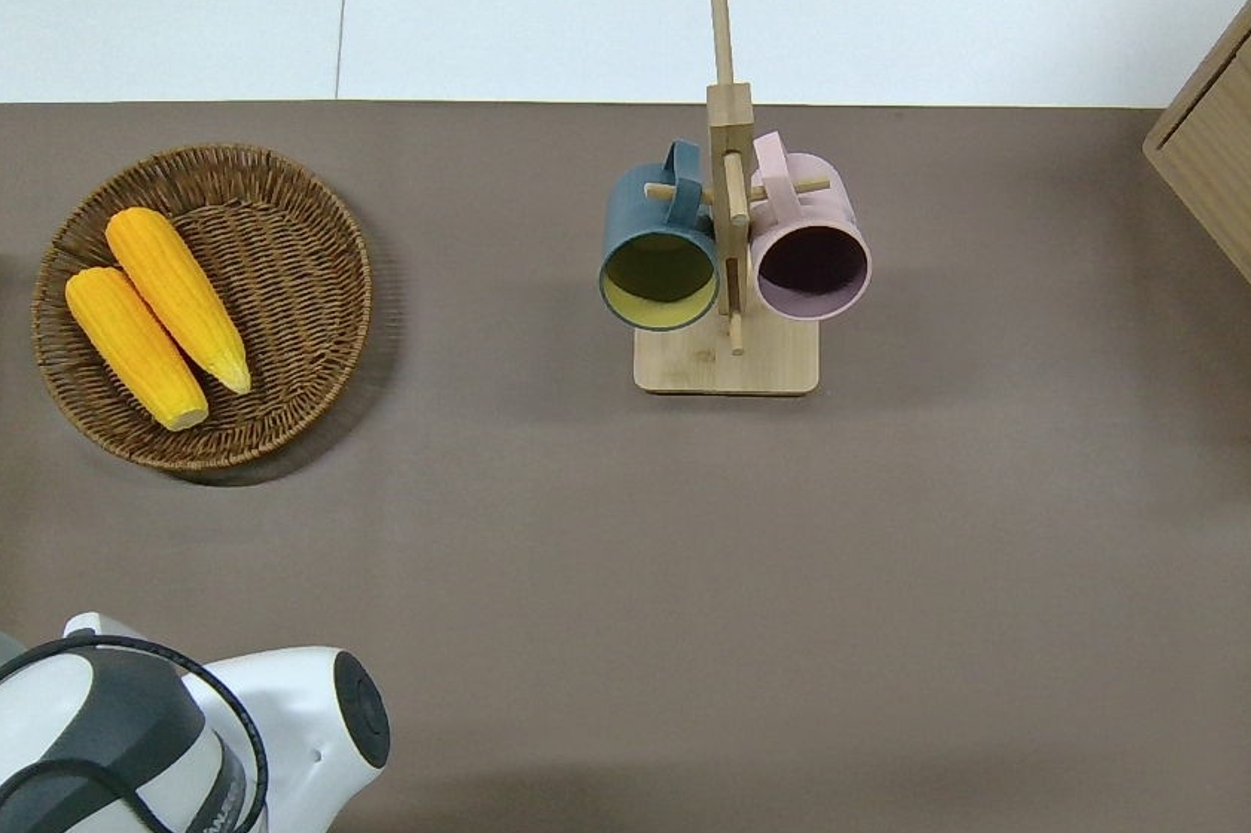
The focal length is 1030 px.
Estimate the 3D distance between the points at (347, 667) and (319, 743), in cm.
4.4
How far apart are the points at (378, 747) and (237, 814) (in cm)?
9.0
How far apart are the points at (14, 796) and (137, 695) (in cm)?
5.6
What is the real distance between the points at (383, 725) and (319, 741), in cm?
4.8
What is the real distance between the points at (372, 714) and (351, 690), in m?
0.02
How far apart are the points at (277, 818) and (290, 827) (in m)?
0.009
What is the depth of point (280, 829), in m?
0.51
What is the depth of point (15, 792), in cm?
40.6
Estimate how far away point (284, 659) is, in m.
0.56
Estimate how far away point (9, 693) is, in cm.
43.7
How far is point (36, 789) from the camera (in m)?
0.41
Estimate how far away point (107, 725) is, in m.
0.43
